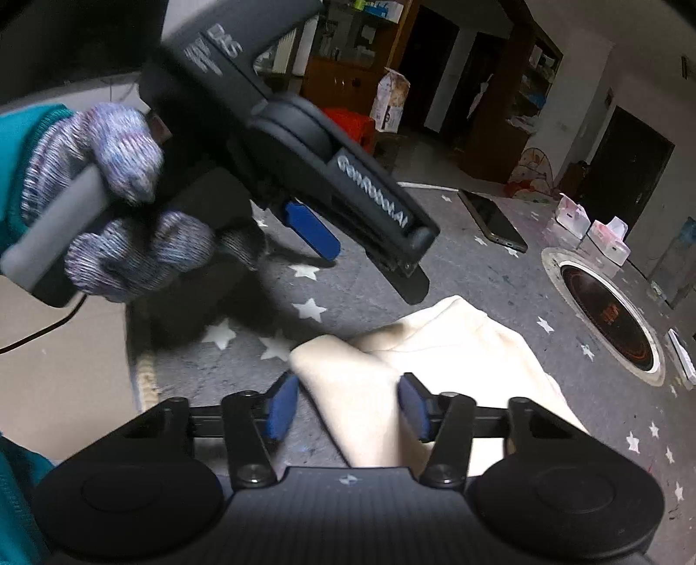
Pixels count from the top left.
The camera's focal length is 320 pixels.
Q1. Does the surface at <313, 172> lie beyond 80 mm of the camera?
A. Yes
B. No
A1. A

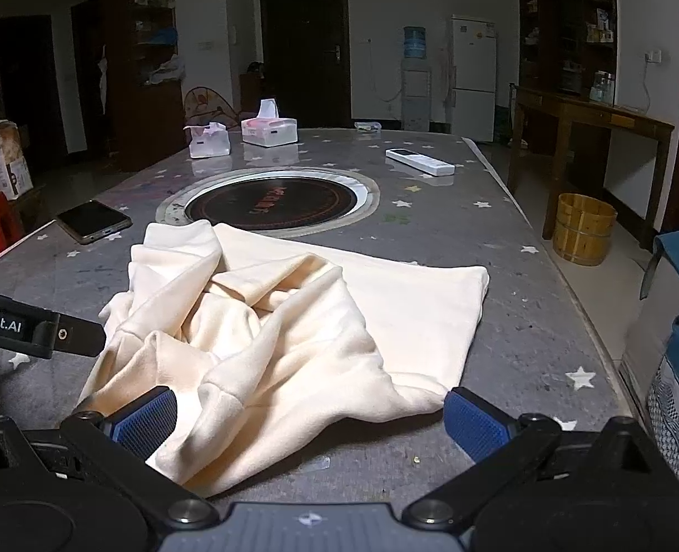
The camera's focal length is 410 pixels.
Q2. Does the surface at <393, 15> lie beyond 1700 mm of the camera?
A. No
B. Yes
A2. B

